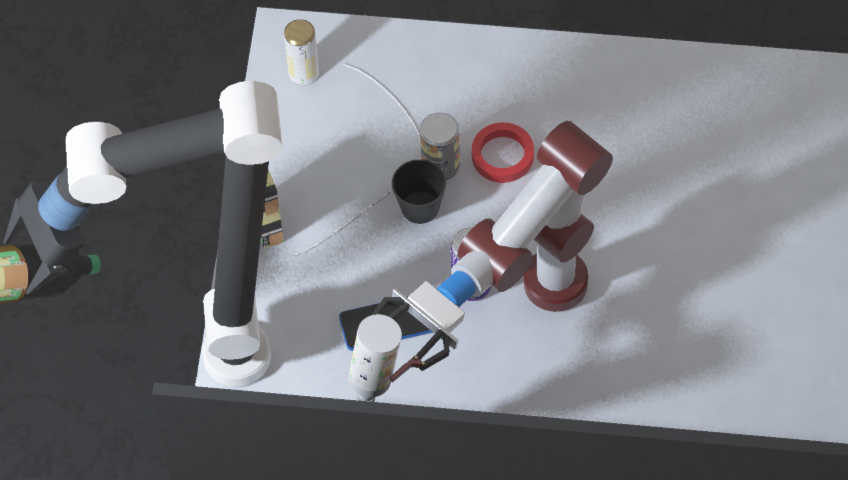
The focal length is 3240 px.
How wide do my fingers need to spread to hold the cup at pixel 419,190 in cm? Digits only.
9
The can at pixel 301,52 to the bottle at pixel 26,268, how far in cm? Digits only.
75
